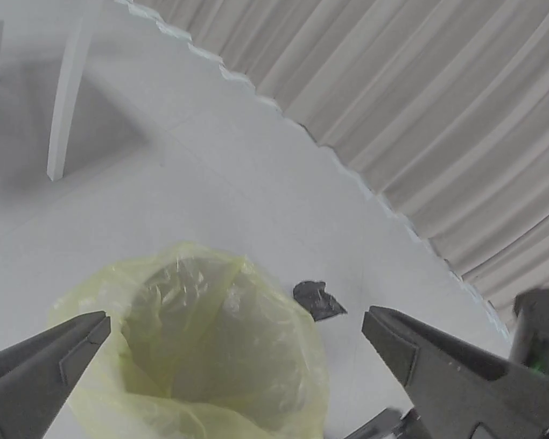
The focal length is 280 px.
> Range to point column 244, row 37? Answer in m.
1.138 metres.
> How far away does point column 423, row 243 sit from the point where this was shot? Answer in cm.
153.2 centimetres.
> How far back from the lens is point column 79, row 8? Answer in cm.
23.0 centimetres.
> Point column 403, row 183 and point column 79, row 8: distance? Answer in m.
1.471 metres.
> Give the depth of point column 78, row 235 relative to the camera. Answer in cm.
44.1 centimetres.
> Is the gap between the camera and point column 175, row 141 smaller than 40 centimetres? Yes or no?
No.
